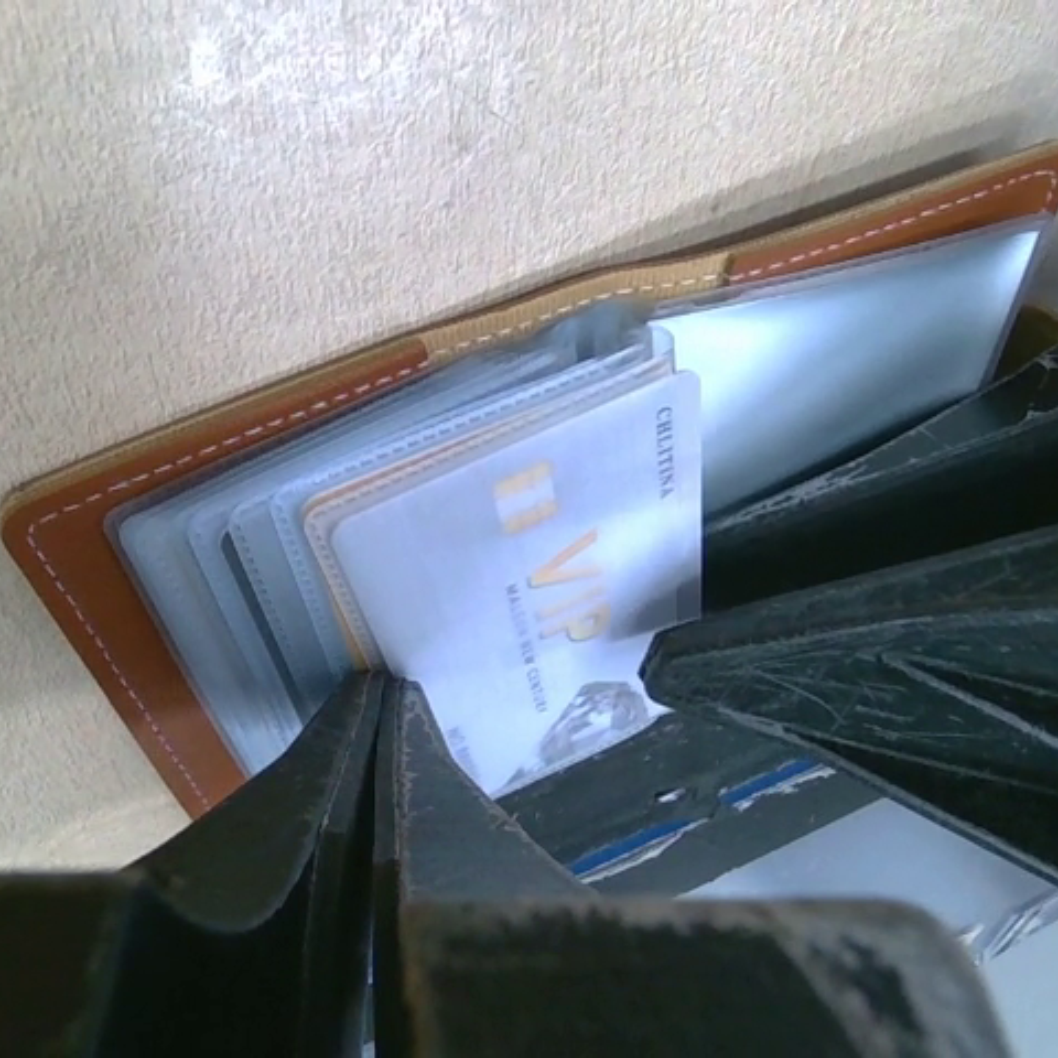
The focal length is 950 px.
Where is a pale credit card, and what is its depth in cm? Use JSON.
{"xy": [516, 556], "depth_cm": 14.0}
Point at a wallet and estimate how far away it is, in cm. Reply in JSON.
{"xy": [56, 512], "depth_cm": 11.5}
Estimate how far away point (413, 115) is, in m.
0.104
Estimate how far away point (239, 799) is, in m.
0.094
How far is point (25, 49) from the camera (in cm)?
8.5
